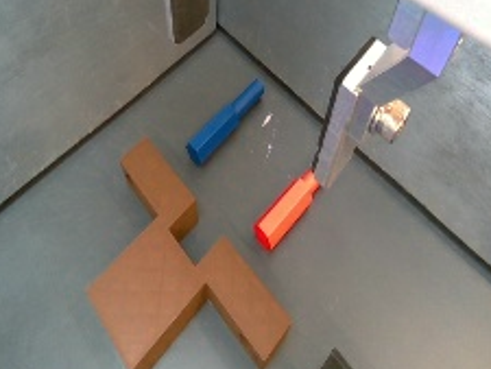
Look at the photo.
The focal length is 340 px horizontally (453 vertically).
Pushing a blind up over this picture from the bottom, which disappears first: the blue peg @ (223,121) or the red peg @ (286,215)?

The red peg

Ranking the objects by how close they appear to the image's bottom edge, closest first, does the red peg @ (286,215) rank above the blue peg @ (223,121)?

Yes

